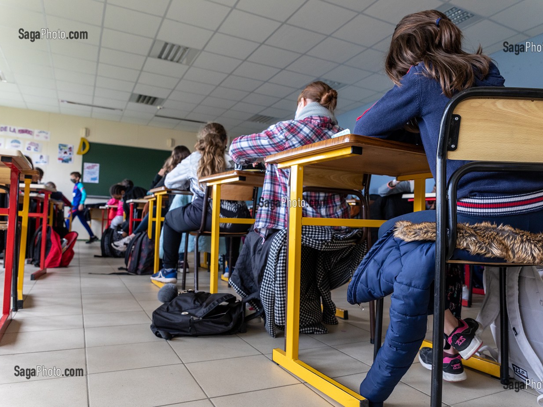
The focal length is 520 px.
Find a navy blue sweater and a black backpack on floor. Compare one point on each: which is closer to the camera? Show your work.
Navy blue sweater: pixel (429, 119), depth ≈ 132.4 cm
Black backpack on floor: pixel (201, 316), depth ≈ 201.8 cm
Depths: 132.4 < 201.8
Closer to the camera: navy blue sweater
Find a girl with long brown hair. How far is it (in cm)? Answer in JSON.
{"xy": [480, 193], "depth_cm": 124.8}
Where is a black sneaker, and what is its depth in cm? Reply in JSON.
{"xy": [448, 365], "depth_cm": 160.8}
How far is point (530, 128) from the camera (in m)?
1.173
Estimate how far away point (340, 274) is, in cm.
218.3
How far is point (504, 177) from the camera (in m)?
1.238
